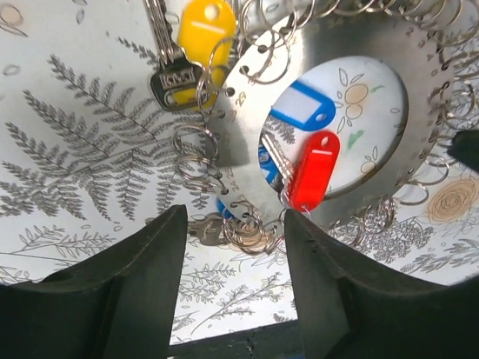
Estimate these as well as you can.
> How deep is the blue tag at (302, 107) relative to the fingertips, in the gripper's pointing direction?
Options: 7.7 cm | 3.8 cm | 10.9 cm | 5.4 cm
5.4 cm
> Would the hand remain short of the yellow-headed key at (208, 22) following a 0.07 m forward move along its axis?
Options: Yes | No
No
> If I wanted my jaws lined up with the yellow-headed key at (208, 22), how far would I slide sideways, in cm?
Left by 1.1 cm.
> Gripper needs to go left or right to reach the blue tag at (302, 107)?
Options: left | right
right
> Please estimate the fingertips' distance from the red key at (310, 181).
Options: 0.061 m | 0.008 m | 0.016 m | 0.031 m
0.061 m
